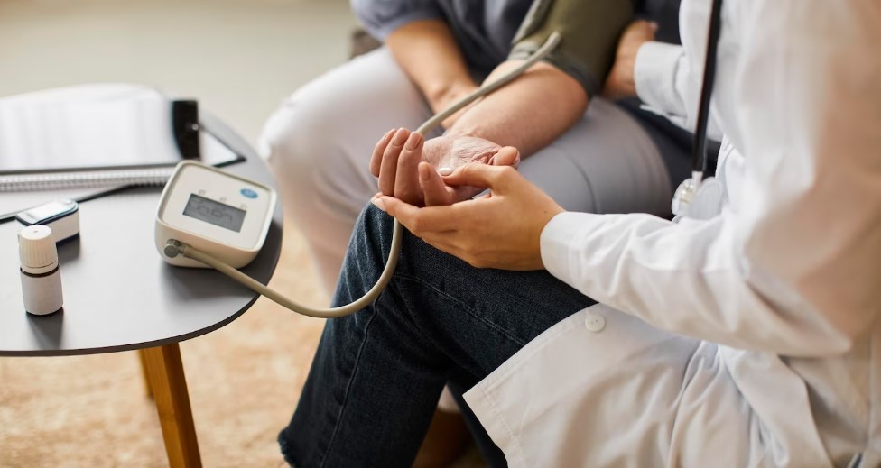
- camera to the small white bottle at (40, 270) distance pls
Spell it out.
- one hundred twenty-two centimetres
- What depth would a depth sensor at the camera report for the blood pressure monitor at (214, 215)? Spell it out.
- one hundred thirty-five centimetres
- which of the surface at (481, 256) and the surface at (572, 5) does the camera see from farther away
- the surface at (572, 5)
